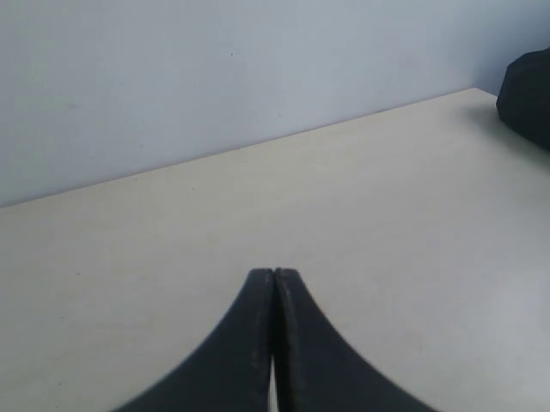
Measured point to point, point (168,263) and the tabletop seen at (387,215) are 30.3 cm apart.
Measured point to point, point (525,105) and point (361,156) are 32.7 cm apart.
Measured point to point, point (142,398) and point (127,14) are 56.2 cm apart.
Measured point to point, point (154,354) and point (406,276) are 29.1 cm apart.
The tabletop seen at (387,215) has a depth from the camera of 59.4 cm.
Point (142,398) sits 6.0 cm from the camera.
